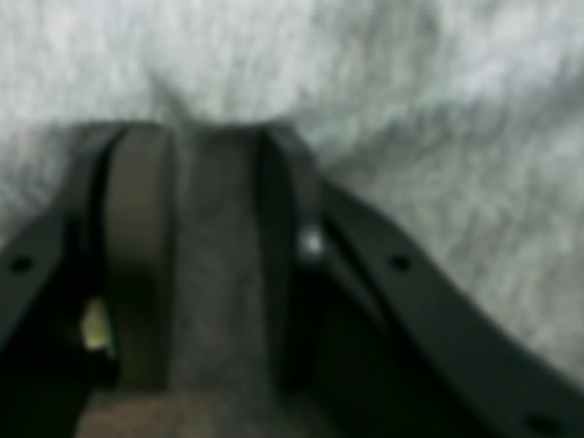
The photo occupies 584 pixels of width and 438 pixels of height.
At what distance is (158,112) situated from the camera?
10.3 cm

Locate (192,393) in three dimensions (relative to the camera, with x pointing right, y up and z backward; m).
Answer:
(-0.018, -0.031, -0.109)

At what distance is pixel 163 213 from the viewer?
9.0cm

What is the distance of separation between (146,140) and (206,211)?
0.017m

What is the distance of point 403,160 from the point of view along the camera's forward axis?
0.105 metres

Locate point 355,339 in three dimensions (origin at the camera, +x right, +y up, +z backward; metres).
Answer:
(0.008, -0.016, -0.083)

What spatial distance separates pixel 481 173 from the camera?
0.106 m

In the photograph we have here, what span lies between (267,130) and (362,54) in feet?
0.065

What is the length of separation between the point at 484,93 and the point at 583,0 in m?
0.021

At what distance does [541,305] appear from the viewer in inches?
4.33

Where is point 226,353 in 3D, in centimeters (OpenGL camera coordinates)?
(-1.2, -2.3, -10.8)

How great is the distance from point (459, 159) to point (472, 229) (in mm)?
12

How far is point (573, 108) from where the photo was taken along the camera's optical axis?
0.106 m

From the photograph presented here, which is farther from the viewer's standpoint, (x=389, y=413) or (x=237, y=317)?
(x=237, y=317)

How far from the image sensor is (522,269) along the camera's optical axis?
10.8cm

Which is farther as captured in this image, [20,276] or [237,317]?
[237,317]

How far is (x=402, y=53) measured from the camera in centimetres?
10.3

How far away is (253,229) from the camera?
106 mm

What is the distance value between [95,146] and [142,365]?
3.5 cm

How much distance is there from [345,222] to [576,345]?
5.0 centimetres
